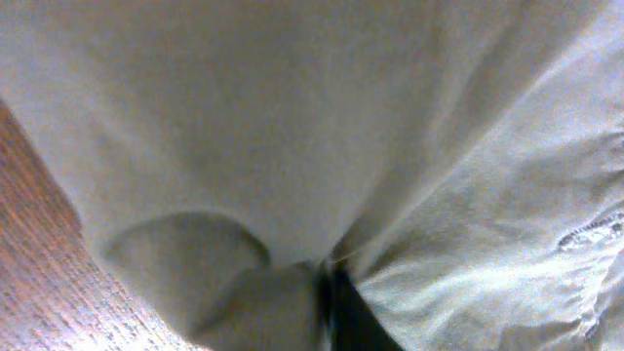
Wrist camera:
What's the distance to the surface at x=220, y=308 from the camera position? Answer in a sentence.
The z-distance from the camera to the surface at x=220, y=308 is 0.093 metres.
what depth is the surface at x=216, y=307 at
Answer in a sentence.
From where the picture was taken, the surface at x=216, y=307 is about 0.092 metres away.
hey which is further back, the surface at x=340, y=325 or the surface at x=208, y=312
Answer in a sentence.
Of the surface at x=340, y=325 and the surface at x=208, y=312, the one sitting further away is the surface at x=208, y=312.
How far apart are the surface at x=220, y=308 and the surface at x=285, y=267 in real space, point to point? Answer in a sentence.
The surface at x=220, y=308 and the surface at x=285, y=267 sit about 0.022 metres from each other.
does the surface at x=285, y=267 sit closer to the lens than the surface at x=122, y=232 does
Nope
